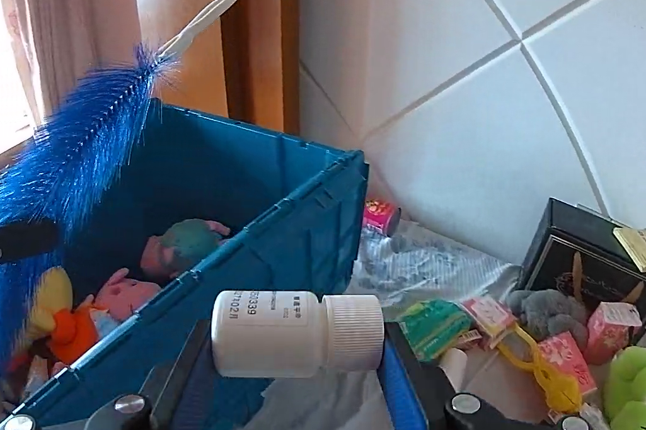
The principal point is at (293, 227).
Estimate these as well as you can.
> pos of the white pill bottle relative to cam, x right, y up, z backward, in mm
-6, -30, -108
